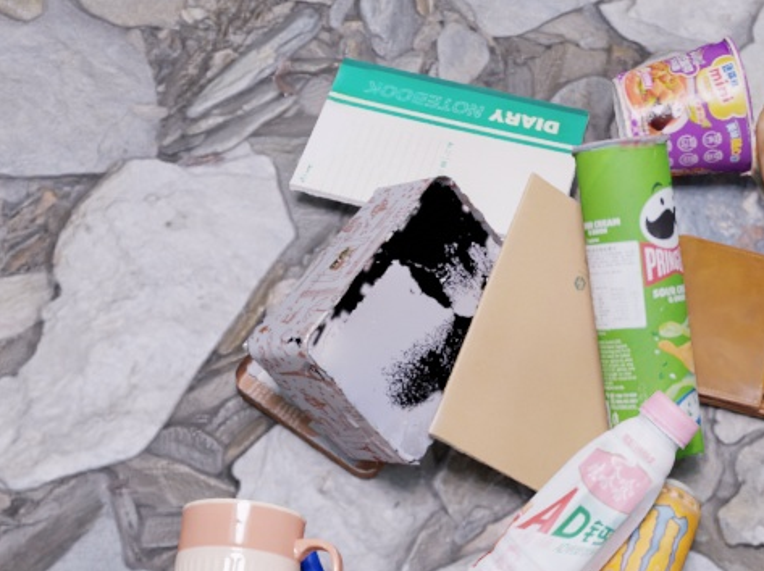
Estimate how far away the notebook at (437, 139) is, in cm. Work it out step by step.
Opposite edges: (314, 123), (574, 180)
True span across the view ≈ 21.1 cm
Apparent span = √((574 − 314)² + (180 − 123)²) = 266 px
Focal length ≈ 1480 px
Distance = focal length × true span ÷ apparent span = 1480 × 21.1 ÷ 266 = 117.4 cm
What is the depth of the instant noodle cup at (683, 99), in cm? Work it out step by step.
Opposite edges: (615, 108), (753, 108)
True span across the view ≈ 10.9 cm
Apparent span = 753 − 615 = 138 px
Distance = focal length × true span ÷ apparent span = 1480 × 10.9 ÷ 138 = 116.9 cm
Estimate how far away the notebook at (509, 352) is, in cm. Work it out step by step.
Opposite edges: (575, 200), (472, 459)
True span across the view ≈ 20.2 cm
Apparent span = √((575 − 472)² + (459 − 200)²) = 279 px
Distance = focal length × true span ÷ apparent span = 1480 × 20.2 ÷ 279 = 107.2 cm
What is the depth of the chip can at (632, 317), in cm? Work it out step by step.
Opposite edges: (638, 139), (679, 457)
True span across the view ≈ 23.2 cm
Apparent span = √((679 − 638)² + (457 − 139)²) = 321 px
Distance = focal length × true span ÷ apparent span = 1480 × 23.2 ÷ 321 = 107.0 cm
